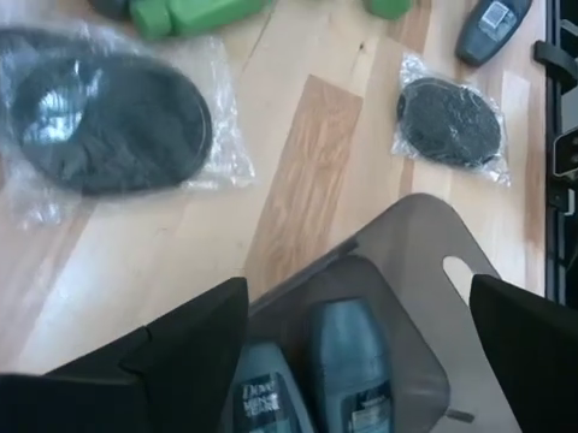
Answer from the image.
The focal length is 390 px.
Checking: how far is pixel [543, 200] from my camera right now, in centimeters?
32cm

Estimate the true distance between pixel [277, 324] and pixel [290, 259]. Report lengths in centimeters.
4cm

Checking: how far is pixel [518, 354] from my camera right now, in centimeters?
8cm

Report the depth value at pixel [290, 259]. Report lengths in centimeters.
25cm

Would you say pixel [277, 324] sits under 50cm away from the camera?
yep

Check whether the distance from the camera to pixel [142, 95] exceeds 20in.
nope

